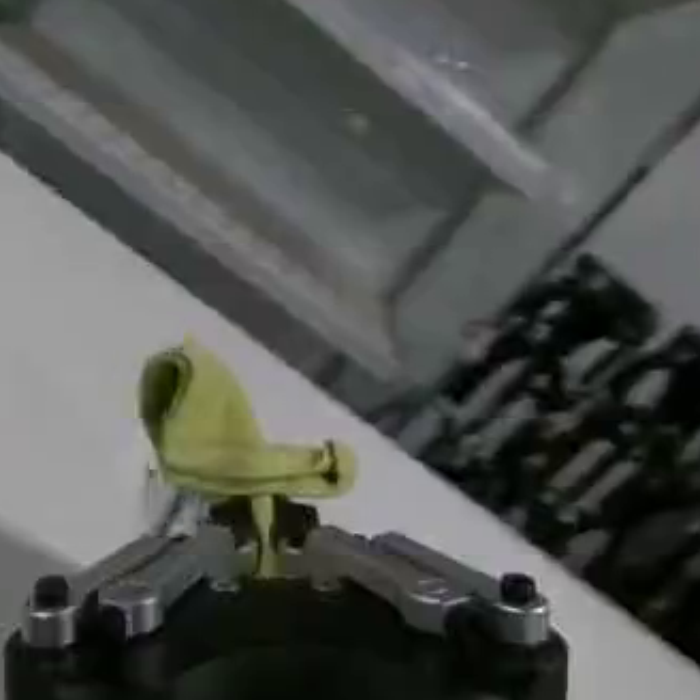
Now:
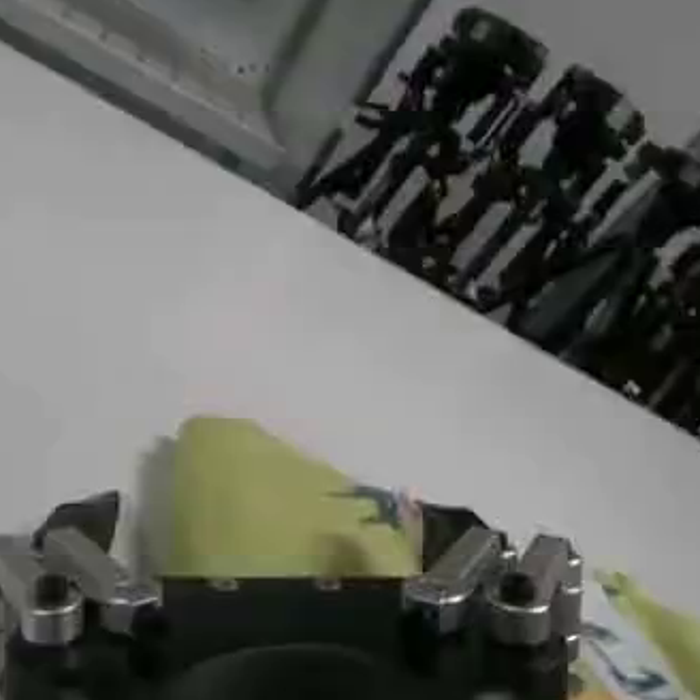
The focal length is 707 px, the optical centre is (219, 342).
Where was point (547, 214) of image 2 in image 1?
[650, 454]
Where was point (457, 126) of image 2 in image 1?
[568, 362]
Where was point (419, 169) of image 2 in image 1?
[527, 396]
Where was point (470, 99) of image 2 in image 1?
[582, 338]
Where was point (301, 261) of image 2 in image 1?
[417, 520]
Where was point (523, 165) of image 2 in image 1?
[631, 405]
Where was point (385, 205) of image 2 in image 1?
[491, 424]
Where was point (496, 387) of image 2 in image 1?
[583, 667]
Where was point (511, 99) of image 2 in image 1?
[622, 346]
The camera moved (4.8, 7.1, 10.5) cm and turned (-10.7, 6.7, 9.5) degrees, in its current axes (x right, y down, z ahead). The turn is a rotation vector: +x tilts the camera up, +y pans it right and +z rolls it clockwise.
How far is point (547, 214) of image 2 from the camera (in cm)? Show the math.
In image 1: (650, 454)
Lens distortion: small
With the camera's turn undone = (650, 454) rotated by (10.7, -6.7, -9.5) degrees = (544, 257)
Parallax in y = 257 - 214 = 43 px
Pixels from centre = 257 - 342 = -85 px
Depth = (focal length × move down - pixels from centre × move ahead) / parallax = (707 × 7.1 - (-85) × 10.5) / 43 = (5019.7 - (-892.5)) / 43 = 5912.2 / 43 = 137.5 cm
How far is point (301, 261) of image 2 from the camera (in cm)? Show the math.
In image 1: (417, 520)
Lens distortion: small
With the camera's turn undone = (417, 520) rotated by (10.7, -6.7, -9.5) degrees = (341, 356)
Parallax in y = 356 - 261 = 95 px
Pixels from centre = 356 - 342 = 14 px
Depth = (focal length × move down - pixels from centre × move ahead) / parallax = (707 × 7.1 - 14 × 10.5) / 95 = (5019.7 - 147) / 95 = 4872.7 / 95 = 51.3 cm
